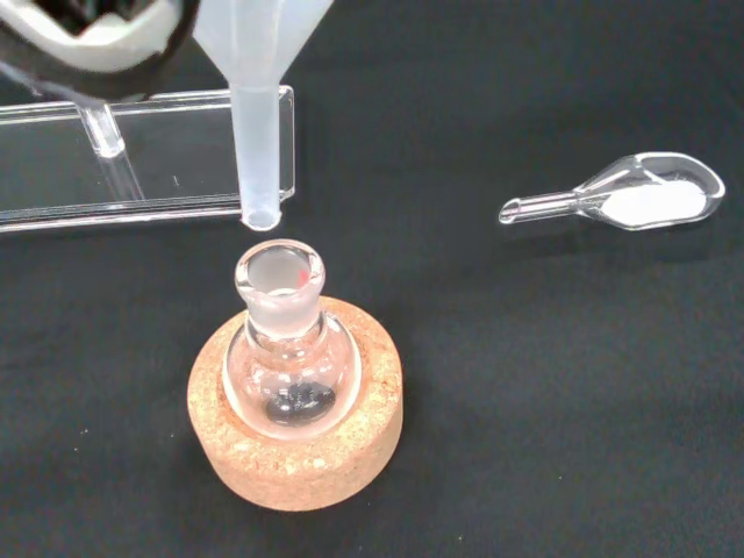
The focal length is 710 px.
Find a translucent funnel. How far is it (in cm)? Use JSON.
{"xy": [646, 191], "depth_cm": 34.3}
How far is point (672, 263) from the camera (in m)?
0.331
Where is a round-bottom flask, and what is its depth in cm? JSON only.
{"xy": [293, 363], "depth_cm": 23.5}
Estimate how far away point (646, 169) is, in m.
0.337
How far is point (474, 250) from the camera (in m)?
0.340
